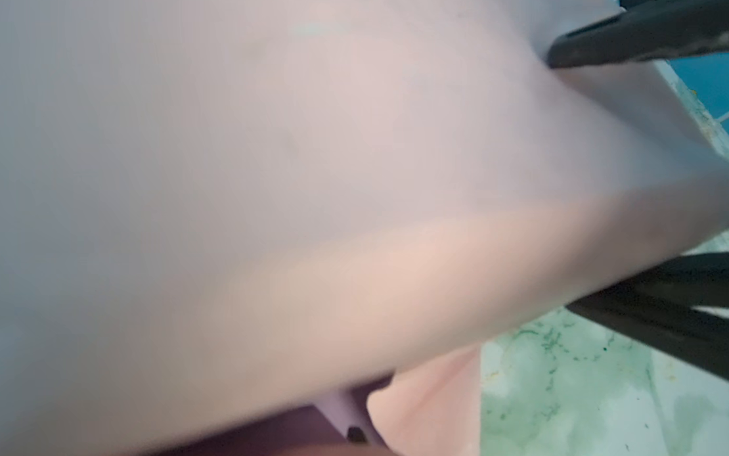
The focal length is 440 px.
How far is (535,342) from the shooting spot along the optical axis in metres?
0.17

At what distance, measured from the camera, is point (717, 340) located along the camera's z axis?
8.5 centimetres

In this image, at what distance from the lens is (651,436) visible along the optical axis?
0.598 feet

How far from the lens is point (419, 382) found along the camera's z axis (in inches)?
5.01

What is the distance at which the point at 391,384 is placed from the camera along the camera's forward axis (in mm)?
123

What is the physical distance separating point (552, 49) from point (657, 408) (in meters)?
0.16

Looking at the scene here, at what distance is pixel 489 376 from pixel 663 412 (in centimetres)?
9.1

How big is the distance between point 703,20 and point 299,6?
61 mm

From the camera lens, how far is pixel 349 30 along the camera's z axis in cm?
5.4

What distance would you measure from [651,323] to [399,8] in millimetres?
75

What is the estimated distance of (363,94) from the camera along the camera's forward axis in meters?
0.05

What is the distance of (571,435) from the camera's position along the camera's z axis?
0.519 feet

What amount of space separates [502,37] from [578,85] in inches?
0.76

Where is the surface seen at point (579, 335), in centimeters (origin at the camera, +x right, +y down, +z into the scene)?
(8.2, 3.8, 18.6)

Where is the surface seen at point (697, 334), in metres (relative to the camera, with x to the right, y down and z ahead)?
(0.058, 0.017, 0.088)

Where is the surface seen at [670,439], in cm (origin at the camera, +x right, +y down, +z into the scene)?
(11.4, 7.5, 18.8)

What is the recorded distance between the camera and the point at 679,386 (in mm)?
209
